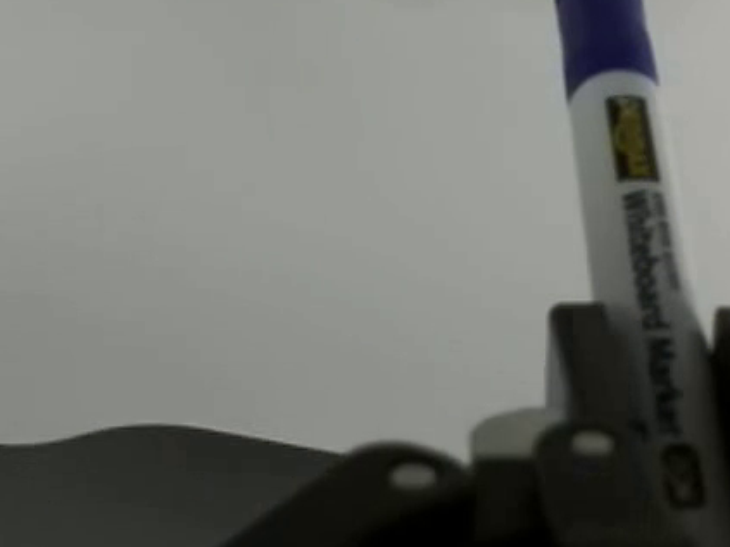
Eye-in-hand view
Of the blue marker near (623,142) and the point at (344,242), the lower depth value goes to the blue marker near (623,142).
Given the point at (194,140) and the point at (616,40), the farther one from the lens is the point at (194,140).
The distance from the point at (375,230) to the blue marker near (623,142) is 32.2 centimetres.
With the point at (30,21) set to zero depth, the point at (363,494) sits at -35.5 centimetres.
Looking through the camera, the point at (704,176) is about 48.4 centimetres away.
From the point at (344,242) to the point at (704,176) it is 14.5 centimetres.
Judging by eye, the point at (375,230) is 50.6 centimetres from the camera.
